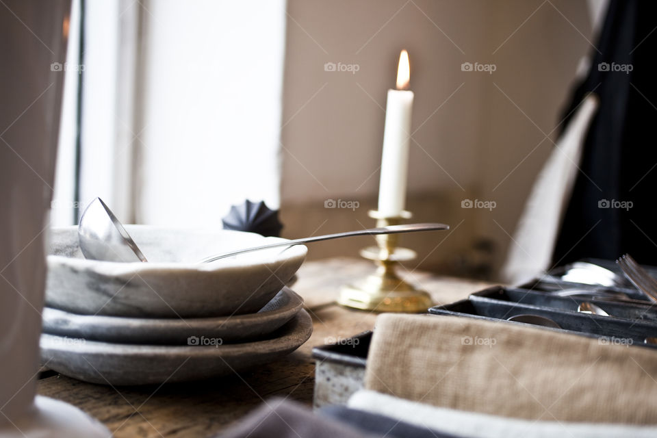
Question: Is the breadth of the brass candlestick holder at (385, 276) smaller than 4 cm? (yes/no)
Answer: No

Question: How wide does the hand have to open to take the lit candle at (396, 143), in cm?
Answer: 2.4

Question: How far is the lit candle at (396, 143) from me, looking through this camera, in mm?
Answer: 942

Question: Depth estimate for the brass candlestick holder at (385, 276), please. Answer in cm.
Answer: 93.9

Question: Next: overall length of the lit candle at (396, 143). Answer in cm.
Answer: 16.9

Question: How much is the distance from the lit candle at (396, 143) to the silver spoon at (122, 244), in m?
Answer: 0.373

